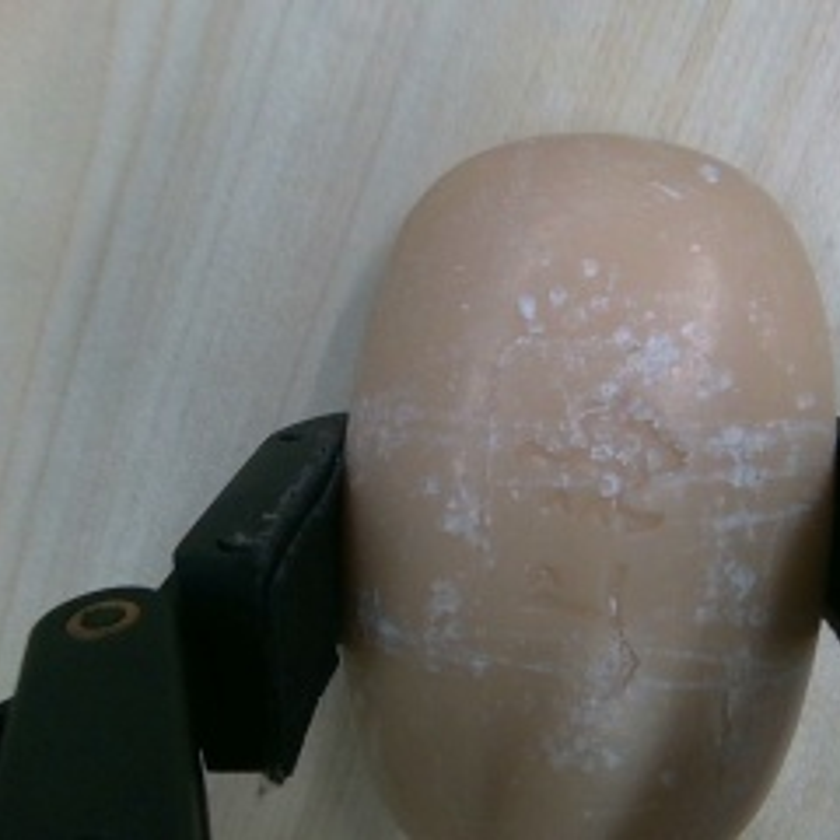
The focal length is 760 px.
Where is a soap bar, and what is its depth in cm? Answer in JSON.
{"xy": [589, 439], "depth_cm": 7.1}
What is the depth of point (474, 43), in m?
0.11
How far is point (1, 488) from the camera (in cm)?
11.0
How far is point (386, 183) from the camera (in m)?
0.11
